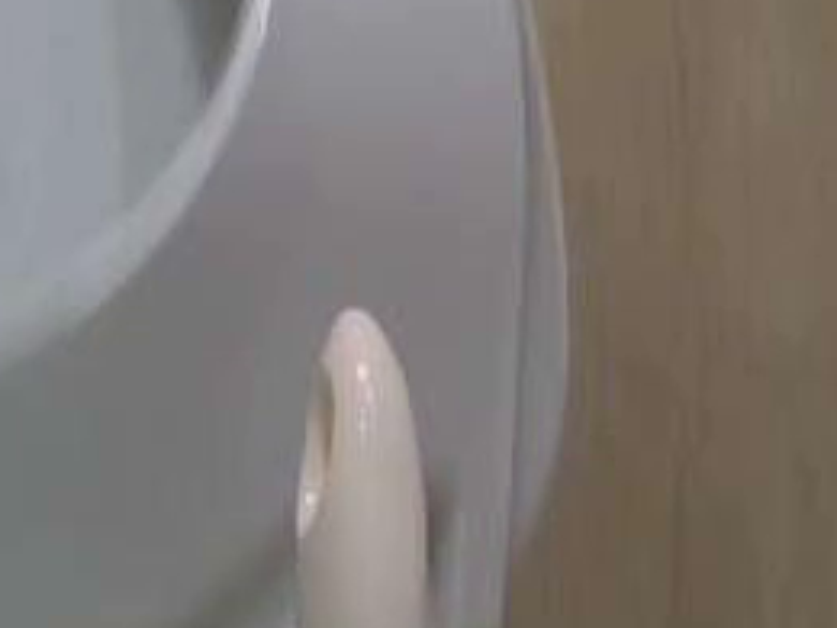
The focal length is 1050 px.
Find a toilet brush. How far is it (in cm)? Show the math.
Position in the image: (362, 552)
Edges: (297, 565), (426, 565)
Apparent size = 426 − 297 = 129 px
Actual size ≈ 2.2 cm
Distance = focal length × actual size ÷ apparent size = 1050 × 2.2 ÷ 129 = 17.9 cm
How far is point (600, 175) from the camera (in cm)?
65.9
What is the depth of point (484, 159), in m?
0.28
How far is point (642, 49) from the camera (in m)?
0.64
